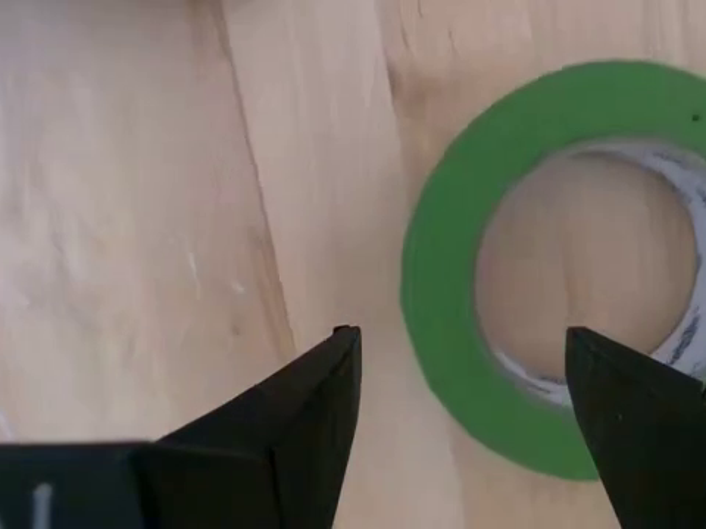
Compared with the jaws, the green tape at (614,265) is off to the right.
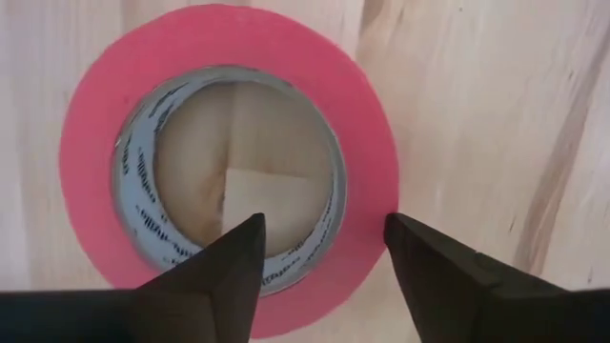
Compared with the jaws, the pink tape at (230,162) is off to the left.
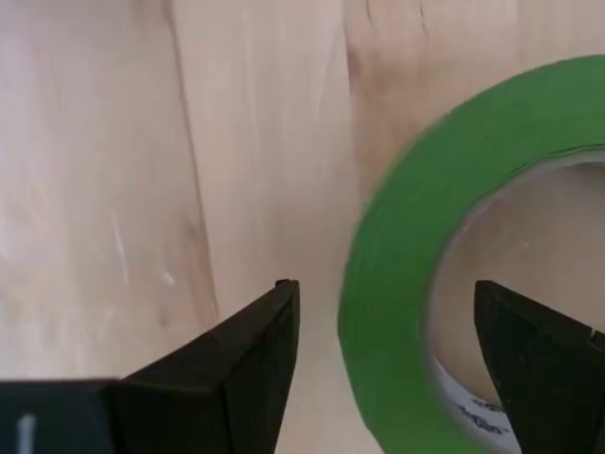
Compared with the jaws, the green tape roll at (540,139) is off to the right.
